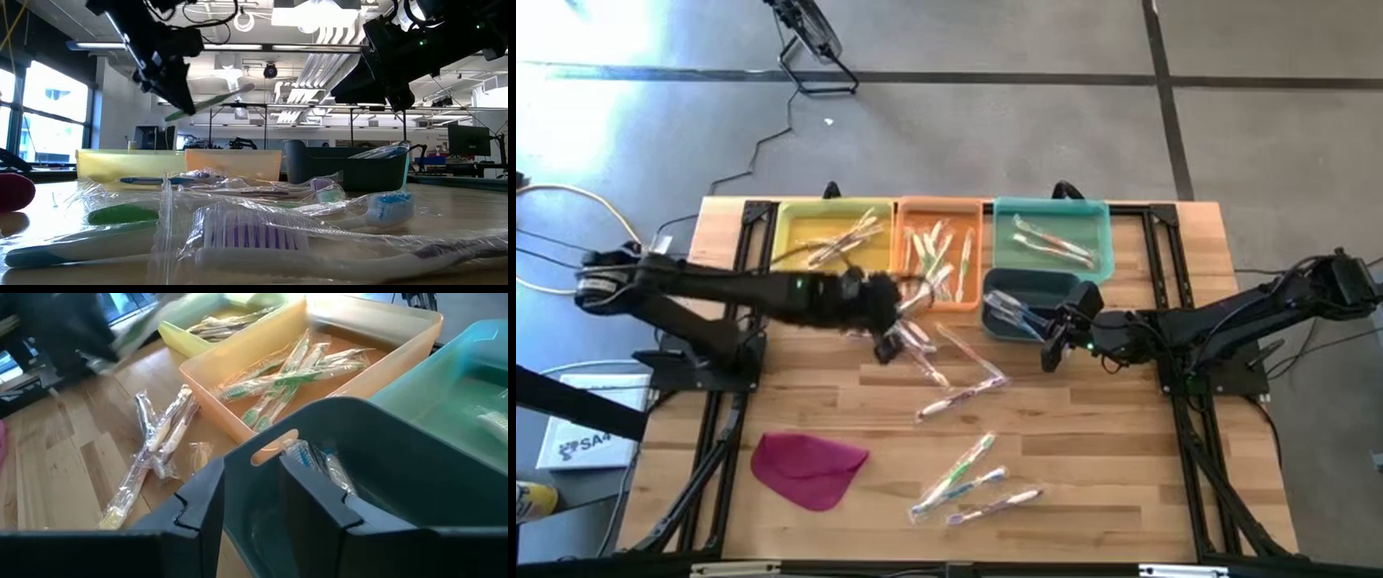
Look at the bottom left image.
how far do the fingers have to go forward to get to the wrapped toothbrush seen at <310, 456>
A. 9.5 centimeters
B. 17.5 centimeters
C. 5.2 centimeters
A.
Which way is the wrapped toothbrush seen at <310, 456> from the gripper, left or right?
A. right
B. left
A.
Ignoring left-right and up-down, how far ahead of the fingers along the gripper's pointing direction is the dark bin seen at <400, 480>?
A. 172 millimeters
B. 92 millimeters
B.
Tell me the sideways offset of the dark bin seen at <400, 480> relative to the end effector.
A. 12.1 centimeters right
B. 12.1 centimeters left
A.
